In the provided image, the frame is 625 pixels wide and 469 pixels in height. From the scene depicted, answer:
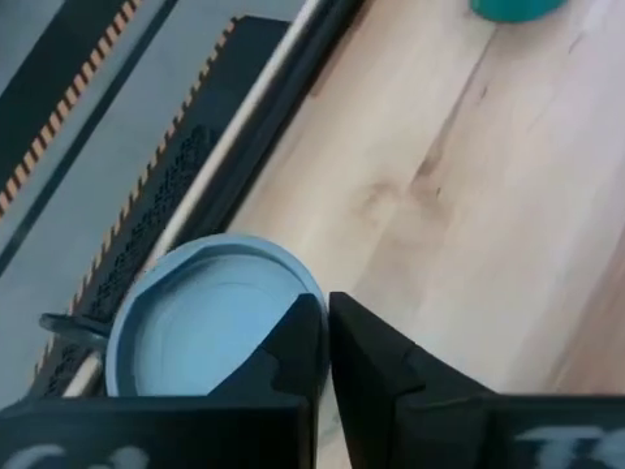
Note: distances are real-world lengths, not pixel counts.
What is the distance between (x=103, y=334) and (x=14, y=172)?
1900mm

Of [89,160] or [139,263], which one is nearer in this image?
[139,263]

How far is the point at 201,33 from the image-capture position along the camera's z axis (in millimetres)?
1643

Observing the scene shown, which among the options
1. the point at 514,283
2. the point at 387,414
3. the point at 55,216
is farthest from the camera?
the point at 55,216

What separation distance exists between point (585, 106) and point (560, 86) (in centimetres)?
1.8

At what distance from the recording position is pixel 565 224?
227 mm

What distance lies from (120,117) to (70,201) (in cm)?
38.1

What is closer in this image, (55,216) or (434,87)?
(434,87)

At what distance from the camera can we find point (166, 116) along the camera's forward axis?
61.22 inches

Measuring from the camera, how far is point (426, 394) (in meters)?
0.06

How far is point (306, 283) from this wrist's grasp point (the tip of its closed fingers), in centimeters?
0.9

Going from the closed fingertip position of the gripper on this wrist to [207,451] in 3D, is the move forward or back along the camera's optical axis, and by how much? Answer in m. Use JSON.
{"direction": "back", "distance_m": 0.074}

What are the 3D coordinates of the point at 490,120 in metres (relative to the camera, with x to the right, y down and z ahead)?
(0.105, -0.068, 0.257)

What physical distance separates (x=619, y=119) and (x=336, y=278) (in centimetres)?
17.5

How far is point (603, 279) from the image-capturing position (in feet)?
0.70

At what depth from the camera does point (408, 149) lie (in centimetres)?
26.7

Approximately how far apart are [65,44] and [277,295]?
231.5 centimetres

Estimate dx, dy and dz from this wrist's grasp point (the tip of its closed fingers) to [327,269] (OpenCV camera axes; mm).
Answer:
(6, 1, 148)

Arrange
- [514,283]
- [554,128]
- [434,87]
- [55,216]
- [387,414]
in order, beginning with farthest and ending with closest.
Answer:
[55,216] > [434,87] > [554,128] > [514,283] > [387,414]

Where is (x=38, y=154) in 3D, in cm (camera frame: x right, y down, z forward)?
(-116.9, -34.2, 171.5)

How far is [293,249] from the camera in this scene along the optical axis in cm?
26.8

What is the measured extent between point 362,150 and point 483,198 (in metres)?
0.08

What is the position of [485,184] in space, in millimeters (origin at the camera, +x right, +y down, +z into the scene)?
(97, -28, 246)

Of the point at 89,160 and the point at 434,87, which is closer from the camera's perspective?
the point at 434,87

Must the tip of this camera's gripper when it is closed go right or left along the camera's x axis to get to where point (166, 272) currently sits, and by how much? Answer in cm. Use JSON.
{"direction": "left", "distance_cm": 4.5}

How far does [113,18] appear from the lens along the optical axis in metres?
1.85

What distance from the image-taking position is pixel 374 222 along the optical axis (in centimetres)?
25.8
